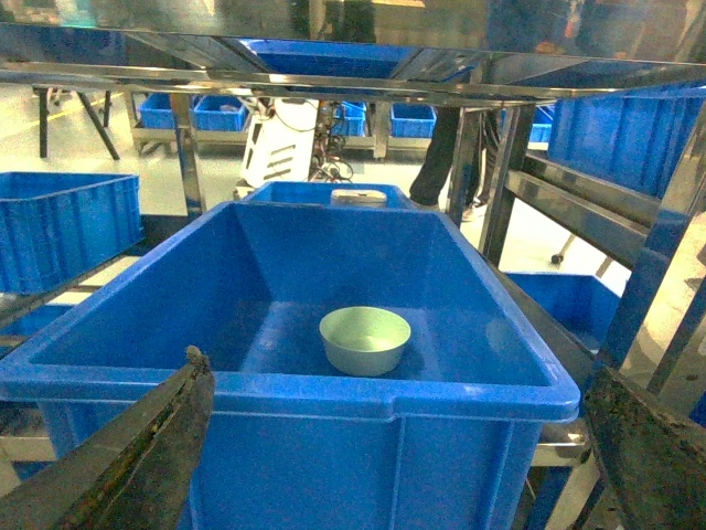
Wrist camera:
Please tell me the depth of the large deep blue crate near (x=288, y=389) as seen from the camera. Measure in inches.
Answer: It's 9.9 in away.
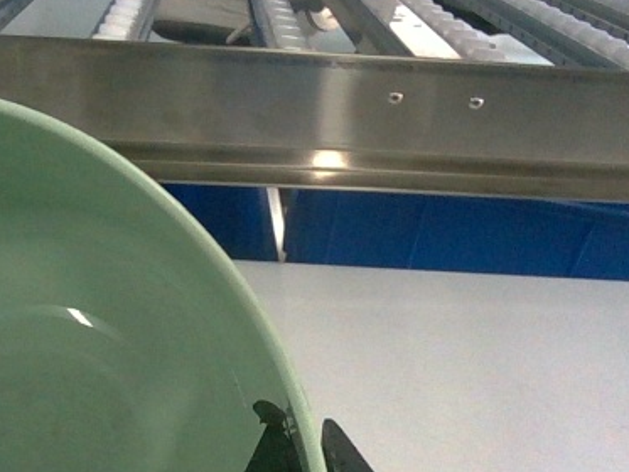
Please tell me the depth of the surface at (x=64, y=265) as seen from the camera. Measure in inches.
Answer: It's 4.6 in away.
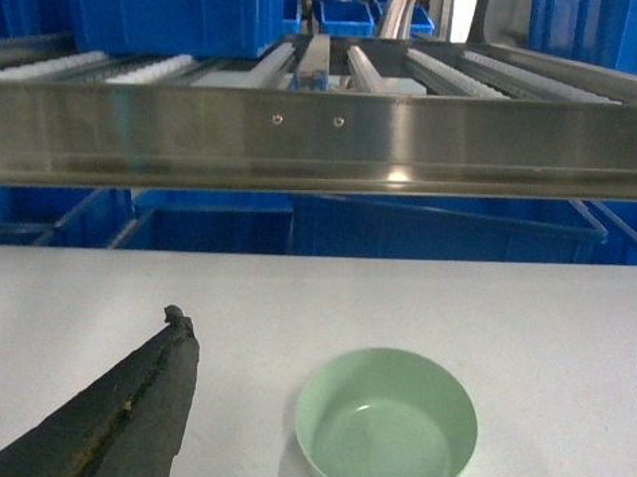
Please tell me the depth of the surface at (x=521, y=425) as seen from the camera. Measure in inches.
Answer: It's 15.8 in away.
